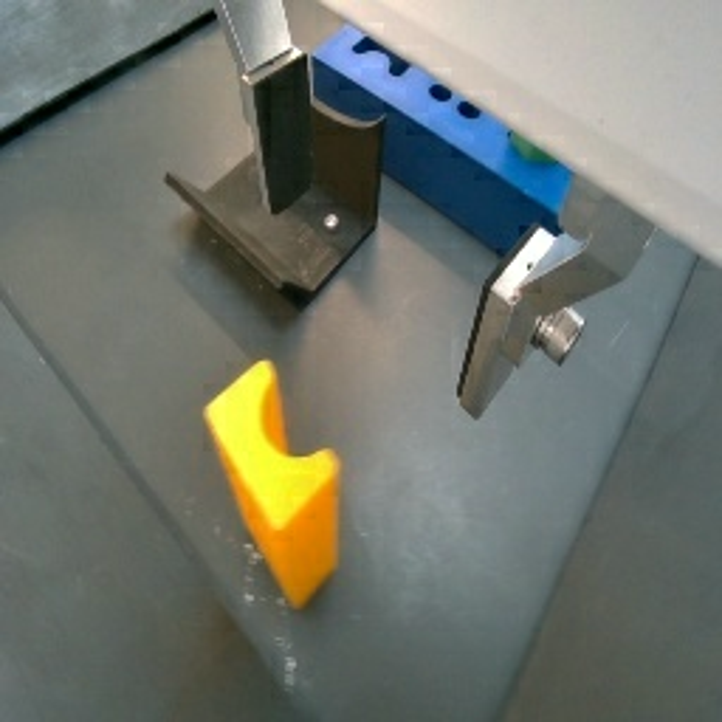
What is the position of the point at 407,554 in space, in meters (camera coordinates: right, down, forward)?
(0.031, 0.082, 0.247)

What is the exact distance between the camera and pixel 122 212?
1.159 ft

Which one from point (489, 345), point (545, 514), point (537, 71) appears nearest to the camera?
point (537, 71)

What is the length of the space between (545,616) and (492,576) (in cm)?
3.0

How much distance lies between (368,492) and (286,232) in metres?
0.165

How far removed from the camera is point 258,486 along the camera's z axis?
0.156 meters

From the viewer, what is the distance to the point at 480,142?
326 millimetres

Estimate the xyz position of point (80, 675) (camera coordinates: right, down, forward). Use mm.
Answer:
(-104, 90, 167)

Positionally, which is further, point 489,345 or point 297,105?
point 297,105

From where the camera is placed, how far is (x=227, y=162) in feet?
1.258

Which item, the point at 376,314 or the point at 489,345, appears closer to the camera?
the point at 489,345

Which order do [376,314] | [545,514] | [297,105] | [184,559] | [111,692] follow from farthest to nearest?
1. [376,314]
2. [545,514]
3. [184,559]
4. [111,692]
5. [297,105]

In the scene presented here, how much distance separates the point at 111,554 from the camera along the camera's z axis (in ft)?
0.684

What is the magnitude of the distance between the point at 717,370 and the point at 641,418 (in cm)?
4.6

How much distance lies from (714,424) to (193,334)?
1.050 feet

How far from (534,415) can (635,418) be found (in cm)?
6.2

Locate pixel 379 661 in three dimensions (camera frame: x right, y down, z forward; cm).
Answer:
(1.4, 11.5, 22.4)

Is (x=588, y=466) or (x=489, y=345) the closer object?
(x=489, y=345)

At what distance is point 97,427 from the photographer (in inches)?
10.77

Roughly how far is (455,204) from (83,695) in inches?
12.68

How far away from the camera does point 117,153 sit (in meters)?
0.384

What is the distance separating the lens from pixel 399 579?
241 mm

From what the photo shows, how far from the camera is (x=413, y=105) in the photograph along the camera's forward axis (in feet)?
1.122
